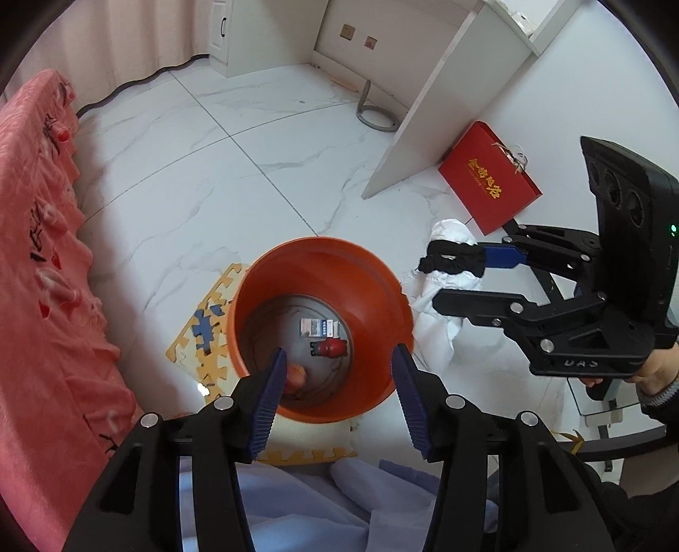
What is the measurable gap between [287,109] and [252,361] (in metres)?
1.010

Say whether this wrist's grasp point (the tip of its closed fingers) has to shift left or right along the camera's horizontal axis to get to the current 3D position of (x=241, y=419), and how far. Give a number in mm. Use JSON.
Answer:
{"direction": "left", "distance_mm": 31}

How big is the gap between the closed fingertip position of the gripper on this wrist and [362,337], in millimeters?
391

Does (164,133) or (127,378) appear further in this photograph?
(164,133)

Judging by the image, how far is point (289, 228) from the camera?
716mm

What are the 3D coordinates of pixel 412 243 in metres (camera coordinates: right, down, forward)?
(0.246, -0.157, 0.815)

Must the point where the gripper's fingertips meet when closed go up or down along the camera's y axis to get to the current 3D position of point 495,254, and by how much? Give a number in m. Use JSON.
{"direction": "up", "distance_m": 0.061}

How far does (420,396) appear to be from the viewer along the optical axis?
83 millimetres

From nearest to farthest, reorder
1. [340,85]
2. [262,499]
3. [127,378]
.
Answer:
1. [262,499]
2. [127,378]
3. [340,85]

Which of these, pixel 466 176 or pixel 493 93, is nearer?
pixel 493 93

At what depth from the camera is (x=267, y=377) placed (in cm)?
9.7

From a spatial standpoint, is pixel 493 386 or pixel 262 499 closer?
pixel 262 499

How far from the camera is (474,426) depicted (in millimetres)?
63

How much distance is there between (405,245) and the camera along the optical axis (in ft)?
2.644

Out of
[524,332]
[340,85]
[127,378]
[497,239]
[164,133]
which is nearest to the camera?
[524,332]

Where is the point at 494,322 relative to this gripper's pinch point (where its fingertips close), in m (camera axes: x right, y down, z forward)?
(0.083, -0.019, -0.011)

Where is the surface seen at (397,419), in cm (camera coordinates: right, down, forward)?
(15.6, 32.8, 60.6)

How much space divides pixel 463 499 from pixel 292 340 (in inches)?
19.68

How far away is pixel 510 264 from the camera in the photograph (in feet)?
0.509

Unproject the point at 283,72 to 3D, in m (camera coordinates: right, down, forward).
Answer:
(-0.292, -1.196, 1.025)

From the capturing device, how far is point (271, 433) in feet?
1.570

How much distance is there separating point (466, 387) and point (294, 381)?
547 millimetres

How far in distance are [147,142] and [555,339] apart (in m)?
1.196

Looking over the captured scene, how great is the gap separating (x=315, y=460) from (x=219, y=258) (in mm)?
546

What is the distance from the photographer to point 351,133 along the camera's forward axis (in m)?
0.937

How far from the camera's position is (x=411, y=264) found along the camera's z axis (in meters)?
0.787

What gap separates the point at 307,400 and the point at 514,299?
1.498 feet
